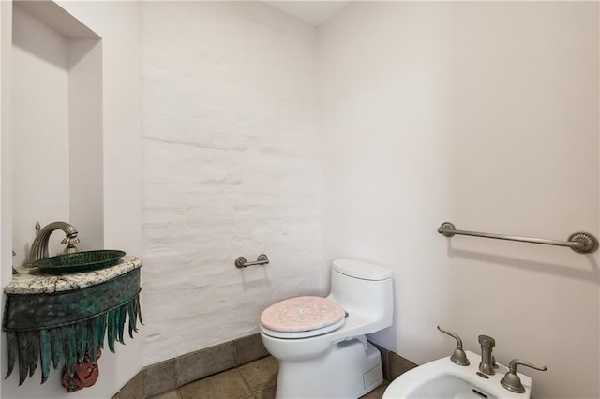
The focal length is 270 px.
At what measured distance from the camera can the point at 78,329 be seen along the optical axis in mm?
837

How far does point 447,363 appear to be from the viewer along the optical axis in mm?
1043

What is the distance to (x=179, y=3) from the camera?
145cm

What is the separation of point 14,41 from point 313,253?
5.93 ft

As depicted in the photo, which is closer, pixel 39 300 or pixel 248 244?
pixel 39 300

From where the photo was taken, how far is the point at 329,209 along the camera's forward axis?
1917 mm

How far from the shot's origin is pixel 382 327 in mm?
1390

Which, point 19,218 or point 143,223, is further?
point 143,223

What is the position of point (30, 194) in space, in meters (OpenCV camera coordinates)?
(-1.04, -0.02, 1.03)

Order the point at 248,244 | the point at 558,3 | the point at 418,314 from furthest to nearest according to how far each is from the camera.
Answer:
the point at 248,244, the point at 418,314, the point at 558,3

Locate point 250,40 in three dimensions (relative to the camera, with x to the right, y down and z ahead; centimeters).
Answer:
(-31, -101, 169)

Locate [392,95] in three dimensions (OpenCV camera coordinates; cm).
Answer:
(51, -58, 148)

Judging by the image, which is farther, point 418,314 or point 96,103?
point 418,314

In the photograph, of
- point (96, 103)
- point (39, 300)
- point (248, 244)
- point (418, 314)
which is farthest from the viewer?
point (248, 244)

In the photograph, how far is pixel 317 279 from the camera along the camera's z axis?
1984 millimetres

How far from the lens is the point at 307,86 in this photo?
6.37 ft

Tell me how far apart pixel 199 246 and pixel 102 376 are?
0.67 m

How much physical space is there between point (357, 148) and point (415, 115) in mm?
406

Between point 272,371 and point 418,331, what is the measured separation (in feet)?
2.91

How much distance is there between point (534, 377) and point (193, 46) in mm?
2195

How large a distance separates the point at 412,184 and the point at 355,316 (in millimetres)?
756

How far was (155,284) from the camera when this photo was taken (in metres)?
1.39

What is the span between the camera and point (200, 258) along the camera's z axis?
4.98ft
